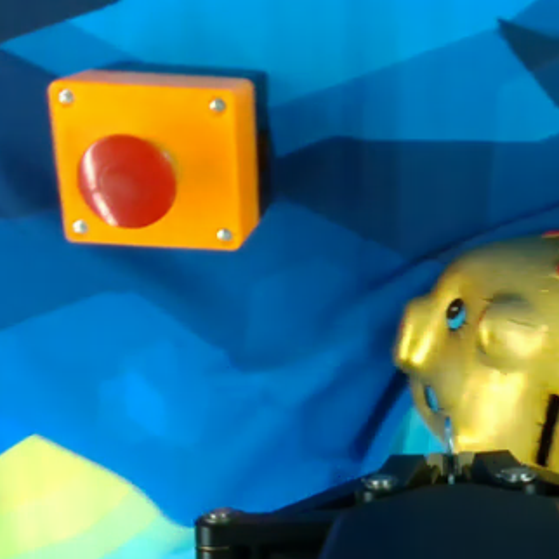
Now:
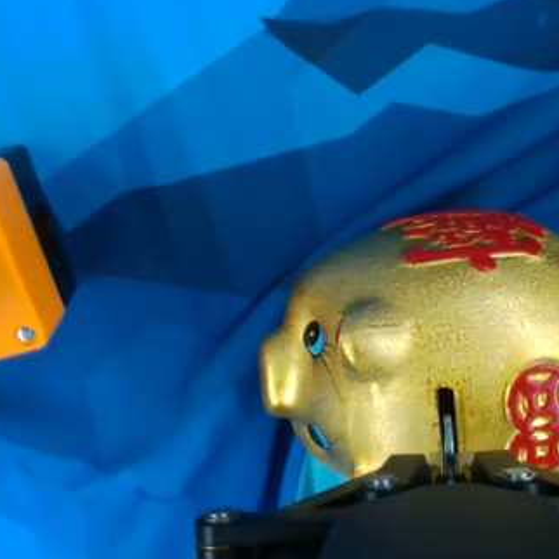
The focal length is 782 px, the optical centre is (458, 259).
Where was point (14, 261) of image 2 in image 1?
[237, 171]
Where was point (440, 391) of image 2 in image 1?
[552, 396]
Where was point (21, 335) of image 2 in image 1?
[221, 235]
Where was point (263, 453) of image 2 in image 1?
[374, 396]
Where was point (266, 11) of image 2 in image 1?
[504, 12]
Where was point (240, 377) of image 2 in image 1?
[378, 326]
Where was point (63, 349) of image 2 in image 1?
[245, 255]
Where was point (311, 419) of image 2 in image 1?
[430, 381]
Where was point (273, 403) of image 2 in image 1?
[401, 357]
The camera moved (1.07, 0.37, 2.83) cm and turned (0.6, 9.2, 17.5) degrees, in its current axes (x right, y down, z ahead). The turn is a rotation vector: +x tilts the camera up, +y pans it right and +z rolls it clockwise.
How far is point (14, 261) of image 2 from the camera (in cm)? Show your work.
Same point in image 1: (237, 171)
Lens distortion: small
Corrected for the turn = (237, 171) rotated by (-0.6, -9.2, -17.5) degrees = (79, 269)
Shift in x = 79 − 14 = 65 px
Pixels from centre = 79 − 458 = -379 px
Depth = (focal length × move right − pixels from centre × move ahead) / shift = (782 × 1.07 − (-379) × 2.83) / 65 = (836.74 − (-1072.57)) / 65 = 1909.31 / 65 = 29.4 cm
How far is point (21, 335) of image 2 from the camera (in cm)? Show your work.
Same point in image 1: (221, 235)
Lens distortion: small
Corrected for the turn = (221, 235) rotated by (-0.6, -9.2, -17.5) degrees = (83, 339)
Shift in x = 83 − 21 = 62 px
Pixels from centre = 83 − 458 = -375 px
Depth = (focal length × move right − pixels from centre × move ahead) / shift = (782 × 1.07 − (-375) × 2.83) / 62 = (836.74 − (-1061.25)) / 62 = 1897.99 / 62 = 30.6 cm
